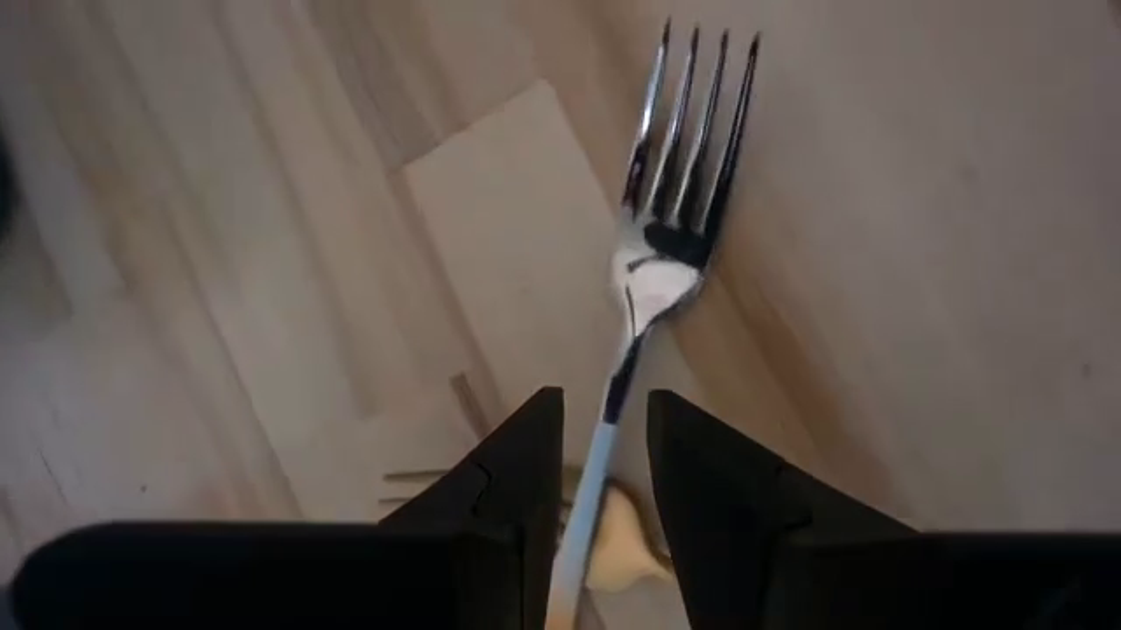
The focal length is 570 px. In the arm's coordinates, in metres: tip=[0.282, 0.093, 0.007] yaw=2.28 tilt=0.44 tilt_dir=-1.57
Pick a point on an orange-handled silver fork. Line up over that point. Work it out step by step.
Orange-handled silver fork: pixel (675, 193)
Going straight down, the gripper lands at: (636, 402)
Offset right in the picture ≈ 0.008 m
Offset up in the picture ≈ 0.046 m
Picture right, in the arm's axes = (cos(yaw), sin(yaw)) = (cos(2.28), sin(2.28)) = (-0.651, 0.759)
Picture up, in the arm's axes = (-sin(yaw), cos(yaw)) = (-0.759, -0.651)
Move = offset right · picture right + offset up · picture up = 0.008 · (-0.651, 0.759) + 0.046 · (-0.759, -0.651) = (-0.040, -0.024) m
Goal = tip + move = (0.282, 0.093) + (-0.040, -0.024) = (0.242, 0.069) m
Distance to move = √((-0.040)² + (-0.024)²) = 0.047 m
Lined up before moving (within 0.02 m)? 0.047 ≥ 0.02, so no
